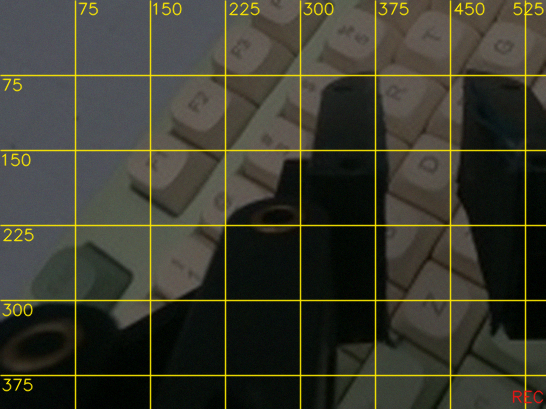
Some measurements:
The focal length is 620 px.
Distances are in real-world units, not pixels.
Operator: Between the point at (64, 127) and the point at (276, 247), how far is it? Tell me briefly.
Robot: Roughly 198 mm.
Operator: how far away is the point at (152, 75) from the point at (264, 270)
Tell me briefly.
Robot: Straight line: 188 mm.
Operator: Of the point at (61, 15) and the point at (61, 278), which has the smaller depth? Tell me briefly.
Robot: The point at (61, 278), I think.
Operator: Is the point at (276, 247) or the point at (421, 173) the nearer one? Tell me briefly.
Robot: Looks like the point at (276, 247).
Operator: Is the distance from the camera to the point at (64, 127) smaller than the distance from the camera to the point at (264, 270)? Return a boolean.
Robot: false
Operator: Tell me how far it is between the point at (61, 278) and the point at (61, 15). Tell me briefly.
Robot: About 156 mm apart.
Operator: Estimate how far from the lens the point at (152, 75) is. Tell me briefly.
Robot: Looks like 245 mm.
